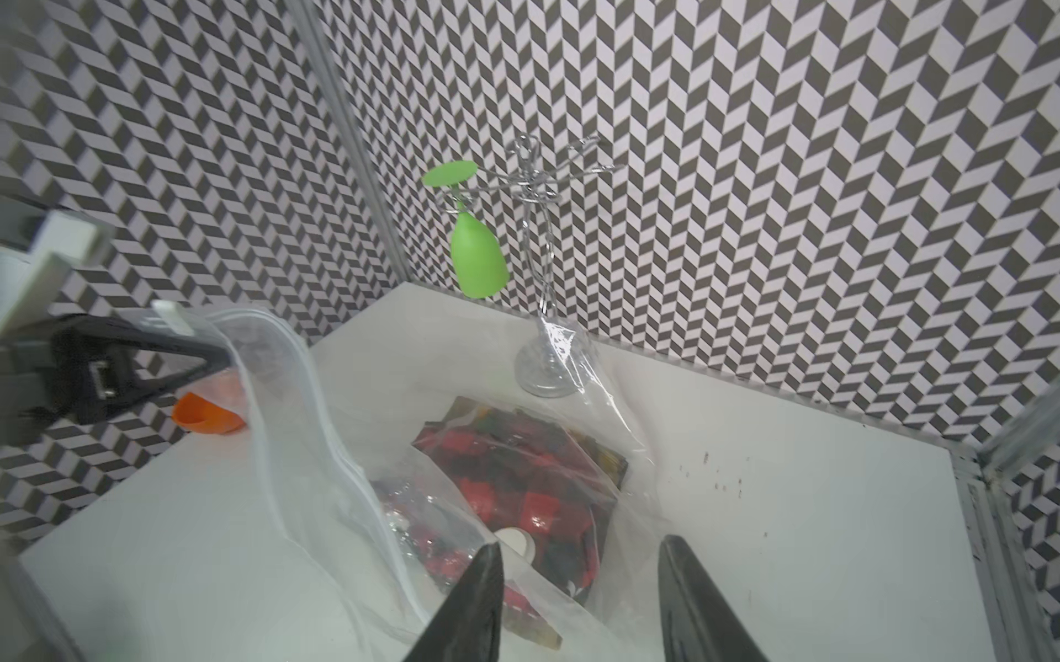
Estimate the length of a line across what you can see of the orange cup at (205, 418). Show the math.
Real size ≈ 10.6 cm
Edge pixels: (175, 404), (231, 431)
Size in the image = √((231 - 175)² + (431 - 404)²) = 62 px
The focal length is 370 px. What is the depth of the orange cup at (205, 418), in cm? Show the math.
Distance = focal length · real size / size in the image = 370 · 10.6 / 62 = 63.3 cm
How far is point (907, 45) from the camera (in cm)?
33.0
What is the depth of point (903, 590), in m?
0.42
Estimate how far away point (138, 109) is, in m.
0.53
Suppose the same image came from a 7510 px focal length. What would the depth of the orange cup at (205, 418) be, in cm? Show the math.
Distance = focal length · real size / size in the image = 7510 · 10.6 / 62 = 1284.0 cm
